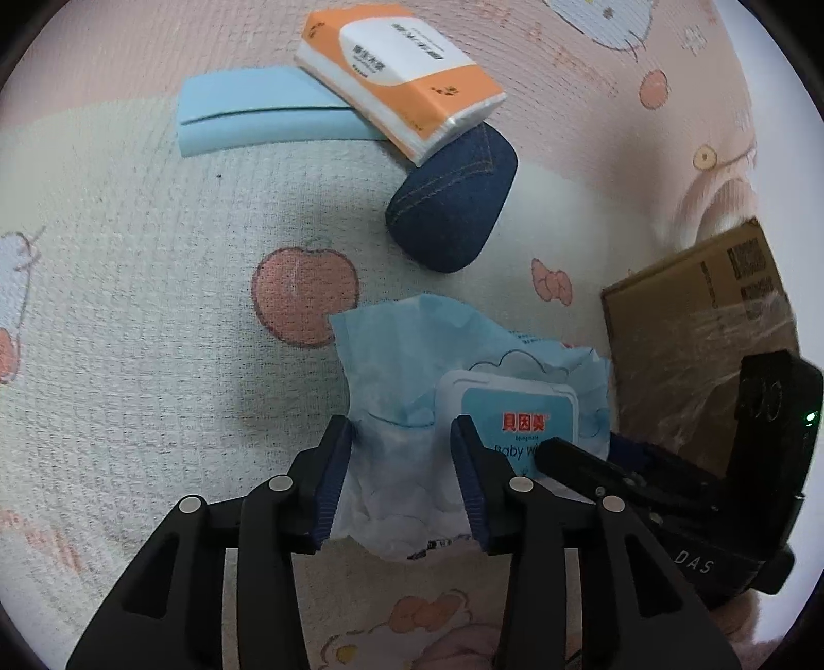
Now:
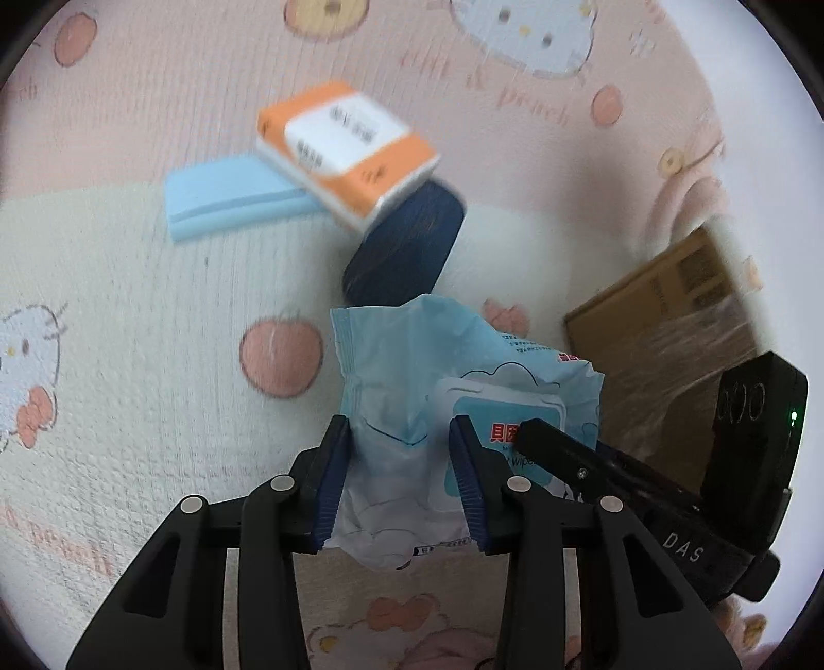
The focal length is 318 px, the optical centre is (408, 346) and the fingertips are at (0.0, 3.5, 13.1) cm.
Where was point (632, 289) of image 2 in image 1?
[678, 269]
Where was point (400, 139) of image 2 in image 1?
[468, 66]
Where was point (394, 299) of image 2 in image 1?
[449, 239]
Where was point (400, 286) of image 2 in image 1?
[457, 226]
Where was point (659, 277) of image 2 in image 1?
[708, 261]
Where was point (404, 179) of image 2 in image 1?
[473, 106]
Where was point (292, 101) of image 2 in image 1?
[345, 11]
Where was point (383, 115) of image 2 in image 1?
[447, 42]
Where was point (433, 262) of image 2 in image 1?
[490, 207]
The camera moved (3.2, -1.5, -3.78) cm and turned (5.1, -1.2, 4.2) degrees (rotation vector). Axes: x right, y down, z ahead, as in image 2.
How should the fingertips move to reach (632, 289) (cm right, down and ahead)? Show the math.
In image 1: (678, 269)
Lens distortion: too large to triangulate
Depth ≈ 24.5 cm
Right of the camera ≈ 21.4 cm
Down from the camera ≈ -5.4 cm
Offset = (right, down, depth) − fingertips = (21.4, -5.4, 24.5) − (0.0, 3.5, 13.1) = (21.4, -8.9, 11.4) cm
Between the fingers? no
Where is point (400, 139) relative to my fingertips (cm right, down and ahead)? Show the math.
In image 1: (468, 66)
Lens distortion: too large to triangulate
Depth ≈ 18.9 cm
Right of the camera ≈ -0.6 cm
Down from the camera ≈ -14.5 cm
Offset = (right, down, depth) − fingertips = (-0.6, -14.5, 18.9) − (0.0, 3.5, 13.1) = (-0.6, -18.0, 5.8) cm
Between the fingers? no
